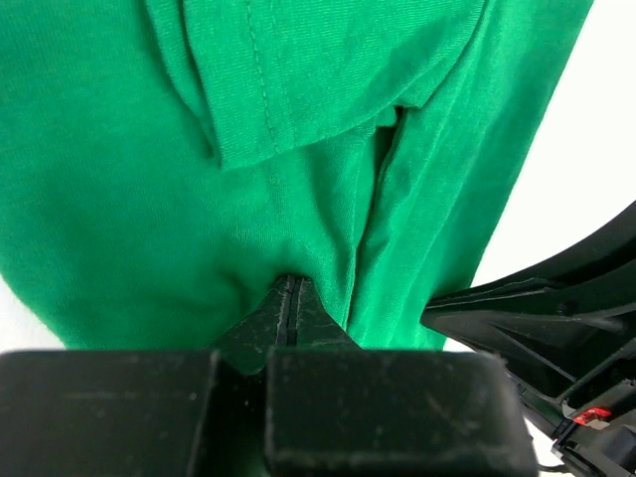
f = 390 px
Taken left-right from the claw, the green cloth @ x=202, y=149 is located 1 inch to the left.
In camera coordinates, the green cloth @ x=202, y=149 has a depth of 4 inches.
